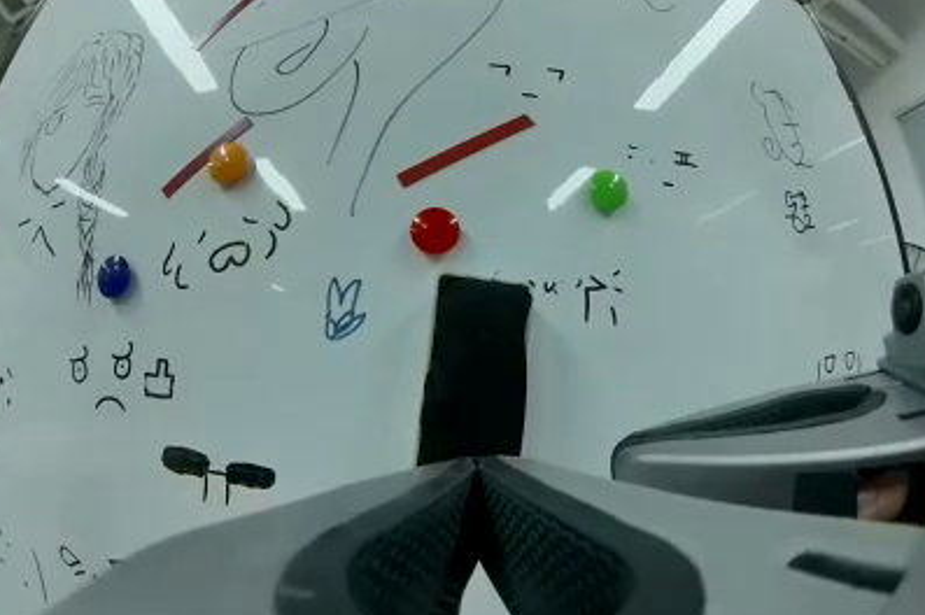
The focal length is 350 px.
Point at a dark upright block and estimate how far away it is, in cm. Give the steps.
Location: (471, 369)
Endpoints: (428, 369), (526, 377)
Apparent size = √((526 - 428)² + (377 - 369)²) = 98 px
Real size ≈ 5.8 cm
Depth = focal length × real size / apparent size = 350 × 5.8 / 98 = 20.7 cm
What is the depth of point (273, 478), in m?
0.180
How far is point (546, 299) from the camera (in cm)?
21.8
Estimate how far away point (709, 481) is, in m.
0.080
